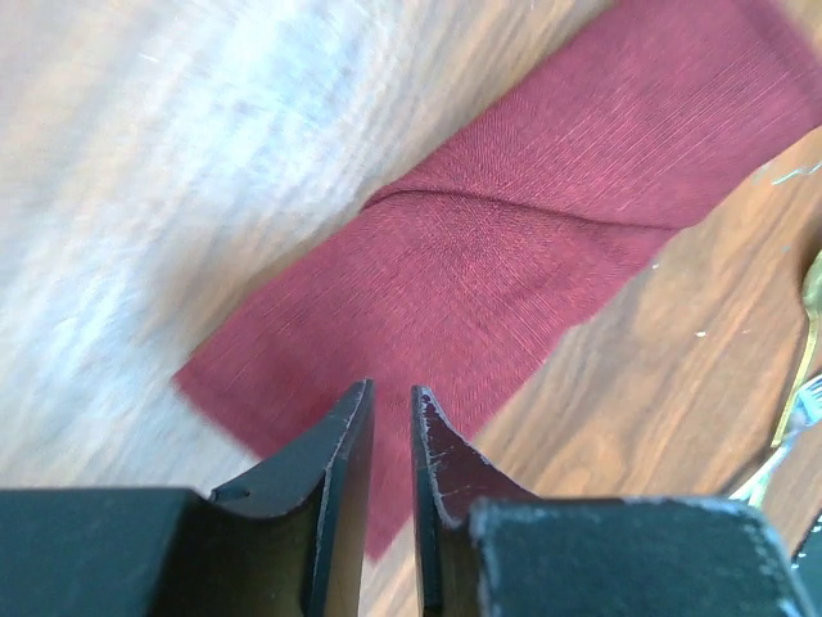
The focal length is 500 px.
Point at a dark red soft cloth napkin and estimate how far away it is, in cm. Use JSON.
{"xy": [450, 289], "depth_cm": 18.0}
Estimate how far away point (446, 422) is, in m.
0.11
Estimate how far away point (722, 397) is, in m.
0.26
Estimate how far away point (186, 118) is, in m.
0.16
